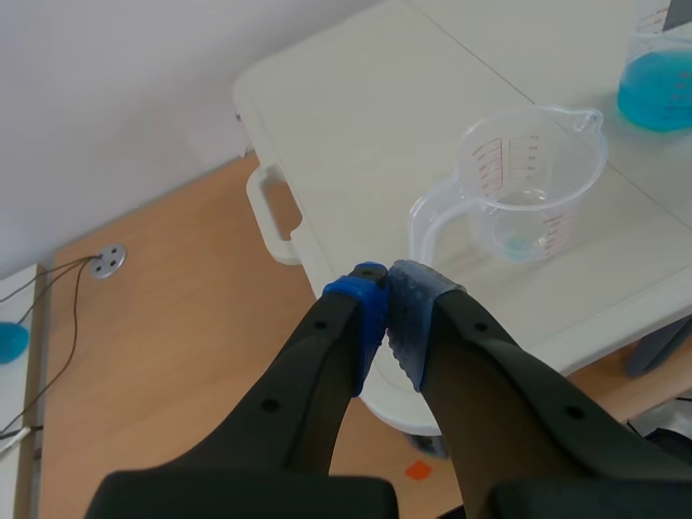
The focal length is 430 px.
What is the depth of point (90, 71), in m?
0.639
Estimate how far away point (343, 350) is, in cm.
9.2
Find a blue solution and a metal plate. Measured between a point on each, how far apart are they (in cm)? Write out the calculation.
Blue solution: at (654, 96), depth ≈ 33.6 cm
Metal plate: at (111, 260), depth ≈ 77.3 cm
Offset in the image plane ≈ 69.0 cm
Depth offset = 77.3 − 33.6 = 43.7 cm
Distance = √(offset in the image plane² + depth offset²) = √(69.0² + 43.7²) = 81.7 cm
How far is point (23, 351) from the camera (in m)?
0.696
